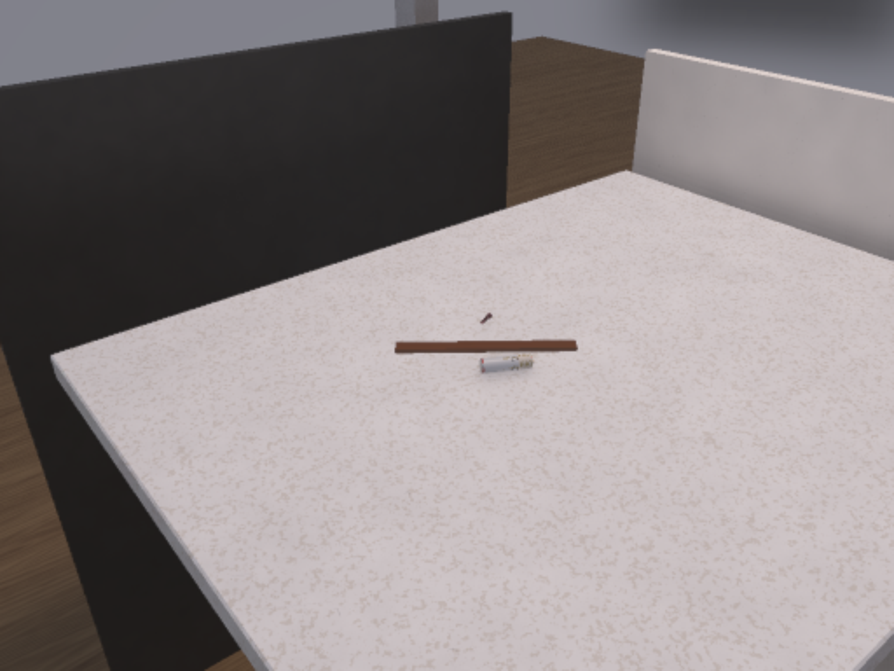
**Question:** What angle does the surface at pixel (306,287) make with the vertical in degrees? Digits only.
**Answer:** 90

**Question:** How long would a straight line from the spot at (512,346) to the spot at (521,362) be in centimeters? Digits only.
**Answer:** 3.9

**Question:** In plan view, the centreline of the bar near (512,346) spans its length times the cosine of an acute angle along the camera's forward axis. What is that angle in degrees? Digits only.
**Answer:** 89

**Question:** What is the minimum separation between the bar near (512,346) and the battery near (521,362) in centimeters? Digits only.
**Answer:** 2.0

